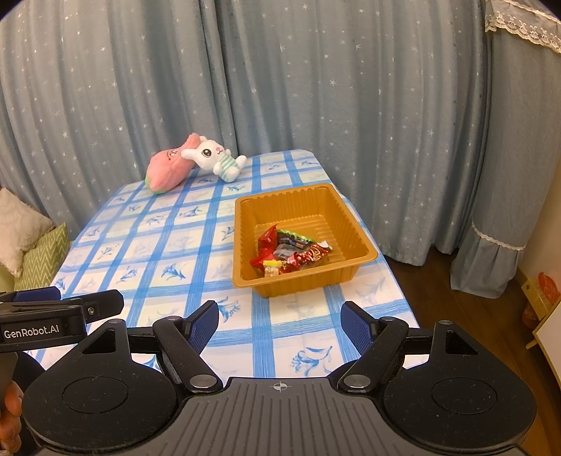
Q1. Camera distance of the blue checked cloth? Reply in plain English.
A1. It's about 551mm away.

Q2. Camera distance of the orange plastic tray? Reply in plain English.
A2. It's about 570mm away.

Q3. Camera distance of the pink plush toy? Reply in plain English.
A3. It's about 731mm away.

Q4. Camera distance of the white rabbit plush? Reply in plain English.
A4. It's about 715mm away.

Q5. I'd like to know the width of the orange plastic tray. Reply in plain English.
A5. Probably around 209mm.

